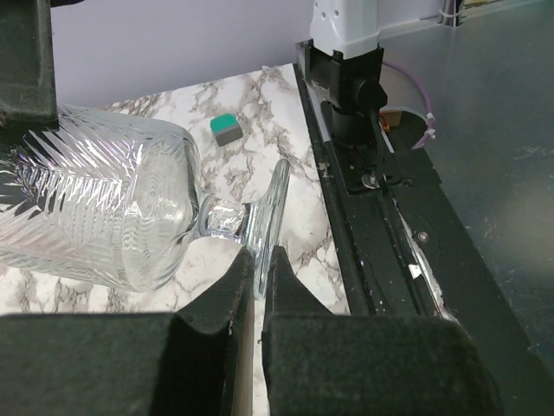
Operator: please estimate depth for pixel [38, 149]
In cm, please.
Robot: Around 10.8 centimetres.
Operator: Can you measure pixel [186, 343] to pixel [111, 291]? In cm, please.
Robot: Around 42.2 centimetres.
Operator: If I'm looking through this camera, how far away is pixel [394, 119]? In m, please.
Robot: Around 0.511 metres.
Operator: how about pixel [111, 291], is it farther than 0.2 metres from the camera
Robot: Yes.
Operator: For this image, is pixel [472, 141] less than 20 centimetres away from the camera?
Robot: No.
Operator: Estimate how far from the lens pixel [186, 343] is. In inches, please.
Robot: Around 1.7 inches.
